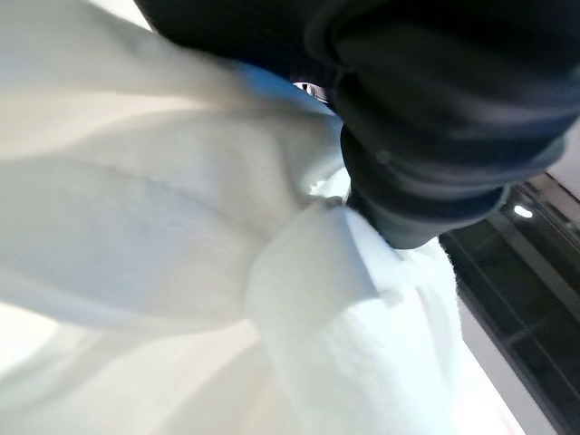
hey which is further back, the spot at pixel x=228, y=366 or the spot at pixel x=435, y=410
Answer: spot at pixel x=228, y=366
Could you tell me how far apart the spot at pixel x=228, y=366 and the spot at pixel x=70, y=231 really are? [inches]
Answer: 3.5
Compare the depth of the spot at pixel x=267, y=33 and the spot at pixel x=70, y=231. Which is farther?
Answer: spot at pixel x=70, y=231
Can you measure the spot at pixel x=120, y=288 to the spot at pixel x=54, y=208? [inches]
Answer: 1.6
